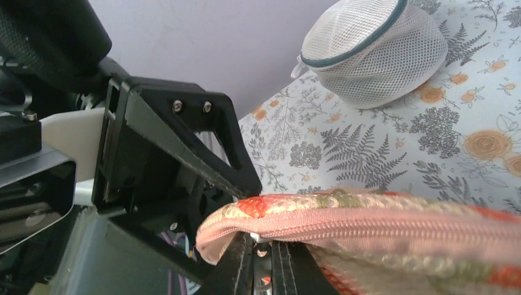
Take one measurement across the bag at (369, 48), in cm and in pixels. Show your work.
Physical span ≈ 18.1 cm
Opposite edges: (316, 21), (428, 78)
Span in pixels = √((428 − 316)² + (78 − 21)²) = 126 px
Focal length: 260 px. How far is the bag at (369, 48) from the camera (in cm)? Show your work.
Depth = focal length × physical span / span in pixels = 260 × 18.1 / 126 = 37.3 cm
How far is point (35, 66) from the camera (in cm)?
17.1
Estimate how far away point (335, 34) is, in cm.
35.3
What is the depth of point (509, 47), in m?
0.355
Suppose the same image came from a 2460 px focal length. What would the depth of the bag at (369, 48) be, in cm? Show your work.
Depth = focal length × physical span / span in pixels = 2460 × 18.1 / 126 = 353.4 cm
